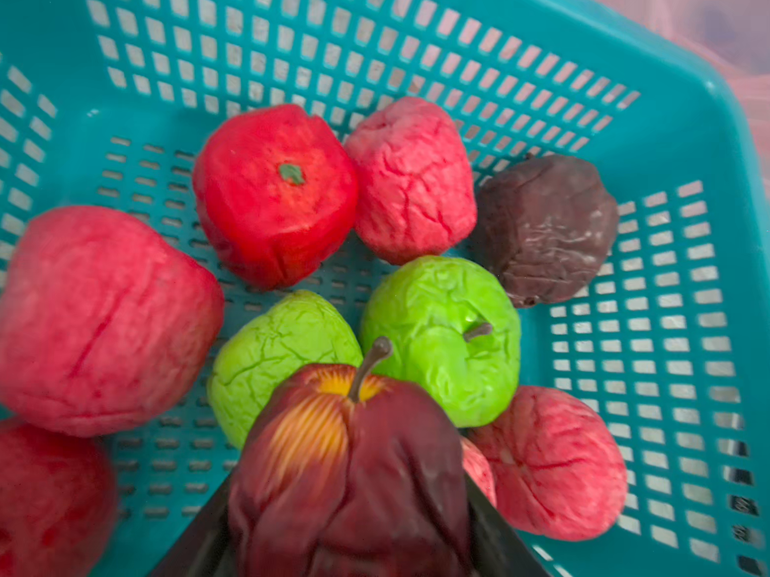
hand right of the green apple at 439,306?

No.

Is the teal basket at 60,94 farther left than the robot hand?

Yes.

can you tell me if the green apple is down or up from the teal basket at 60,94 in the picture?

Down.

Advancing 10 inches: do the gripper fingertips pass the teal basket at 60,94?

Yes.

